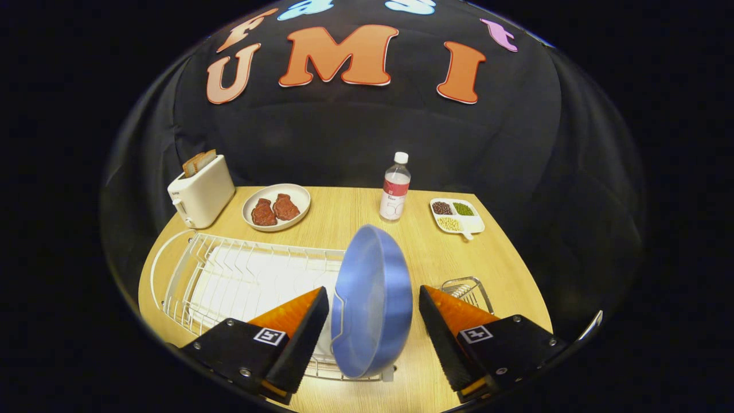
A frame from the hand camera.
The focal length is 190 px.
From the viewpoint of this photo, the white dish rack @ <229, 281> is 26cm away.
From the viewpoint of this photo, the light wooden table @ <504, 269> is 34cm away.
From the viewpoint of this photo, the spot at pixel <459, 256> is 38cm away.
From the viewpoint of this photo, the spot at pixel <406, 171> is 39cm away.
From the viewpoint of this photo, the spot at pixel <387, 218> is 45cm away.
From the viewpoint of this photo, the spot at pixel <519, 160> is 55cm away.
